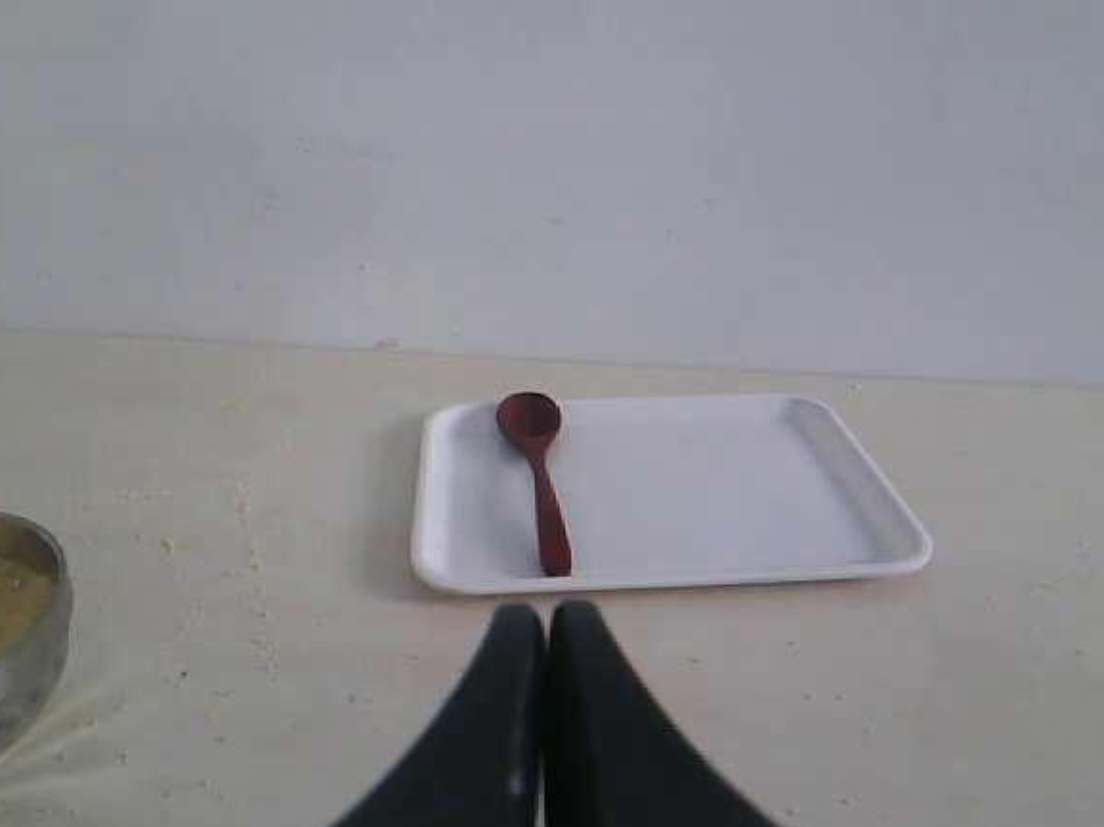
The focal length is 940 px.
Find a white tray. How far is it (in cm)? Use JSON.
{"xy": [719, 487], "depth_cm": 54.3}
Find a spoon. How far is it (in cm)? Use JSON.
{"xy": [528, 415], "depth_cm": 59.5}
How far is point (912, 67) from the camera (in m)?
0.576
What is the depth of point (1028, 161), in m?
0.594
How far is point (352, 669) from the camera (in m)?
0.413
